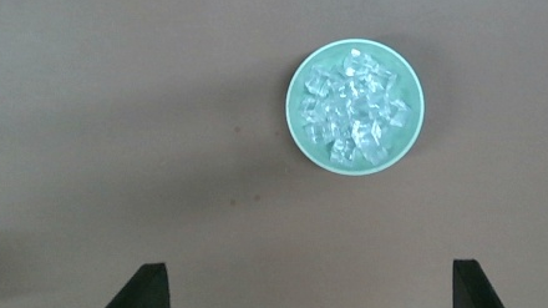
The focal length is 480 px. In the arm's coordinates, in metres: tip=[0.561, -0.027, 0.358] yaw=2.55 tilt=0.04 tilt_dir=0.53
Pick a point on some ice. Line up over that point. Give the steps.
Ice: pixel (353, 110)
Where the gripper would land: (333, 105)
Error right in the picture ≈ 0.019 m
Error up in the picture ≈ -0.005 m
Picture right, in the arm's axes = (cos(yaw), sin(yaw)) = (cos(2.55), sin(2.55)) = (-0.830, 0.558)
Picture up, in the arm's axes = (-sin(yaw), cos(yaw)) = (-0.558, -0.830)
Move = error right * picture right + error up * picture up = 0.019 * (-0.830, 0.558) + (-0.005) * (-0.558, -0.830) = (-0.013, 0.015) m
Target = tip + move = (0.561, -0.027) + (-0.013, 0.015) = (0.548, -0.012) m
Distance to move = sqrt((-0.013)^2 + 0.015^2) = 0.01985 m
Lined up before the move (within 0.02 m)? 0.01985 < 0.02, so yes
